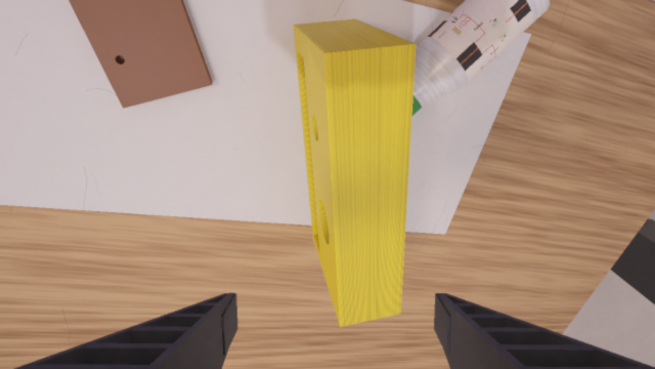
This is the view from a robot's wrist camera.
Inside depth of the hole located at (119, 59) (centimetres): 0.8
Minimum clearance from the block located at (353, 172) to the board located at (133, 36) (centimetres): 6.9
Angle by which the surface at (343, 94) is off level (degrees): 0
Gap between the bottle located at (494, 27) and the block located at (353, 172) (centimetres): 1.9
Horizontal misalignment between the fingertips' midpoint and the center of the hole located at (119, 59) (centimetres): 12.5
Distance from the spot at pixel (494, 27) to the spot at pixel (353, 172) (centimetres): 16.1
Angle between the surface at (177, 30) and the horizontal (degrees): 0
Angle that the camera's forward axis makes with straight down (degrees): 32
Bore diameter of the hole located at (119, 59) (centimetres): 0.6
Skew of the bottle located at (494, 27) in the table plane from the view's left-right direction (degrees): 42
